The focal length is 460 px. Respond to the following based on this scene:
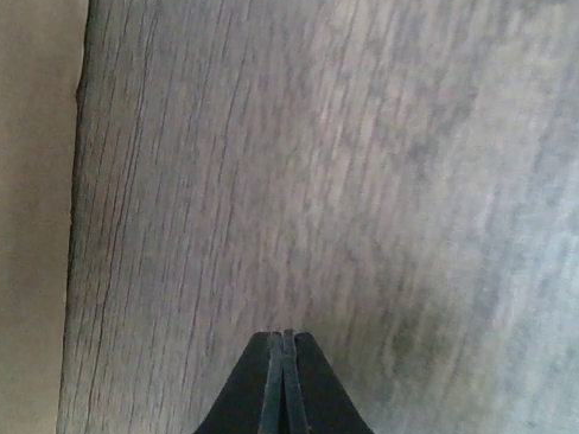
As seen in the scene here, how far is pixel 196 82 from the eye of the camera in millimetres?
101

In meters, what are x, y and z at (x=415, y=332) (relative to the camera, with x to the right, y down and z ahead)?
(0.025, 0.023, 0.095)

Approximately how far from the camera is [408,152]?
9.2 centimetres

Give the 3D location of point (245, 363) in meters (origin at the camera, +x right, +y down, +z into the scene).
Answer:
(-0.008, 0.025, 0.079)

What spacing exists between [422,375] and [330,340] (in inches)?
0.77

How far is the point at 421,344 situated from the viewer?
9.5 cm

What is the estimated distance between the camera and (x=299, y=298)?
10.1 centimetres

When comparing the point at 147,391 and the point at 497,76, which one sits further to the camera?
the point at 147,391

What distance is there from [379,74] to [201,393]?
81 mm

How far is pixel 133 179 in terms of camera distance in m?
0.11

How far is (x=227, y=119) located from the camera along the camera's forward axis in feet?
0.33

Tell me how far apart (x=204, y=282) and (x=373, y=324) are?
3.8 cm

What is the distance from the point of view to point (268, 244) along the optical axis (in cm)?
10.1

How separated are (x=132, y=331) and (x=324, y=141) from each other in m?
0.07

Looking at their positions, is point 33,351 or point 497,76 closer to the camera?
point 497,76

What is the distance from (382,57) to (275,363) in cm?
6.2

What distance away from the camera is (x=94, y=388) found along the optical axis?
0.12m

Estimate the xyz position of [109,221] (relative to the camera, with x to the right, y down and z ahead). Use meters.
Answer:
(-0.043, 0.001, 0.110)

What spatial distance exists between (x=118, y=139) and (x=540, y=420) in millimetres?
107

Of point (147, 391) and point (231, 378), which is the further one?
point (147, 391)

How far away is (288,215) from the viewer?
0.10 metres
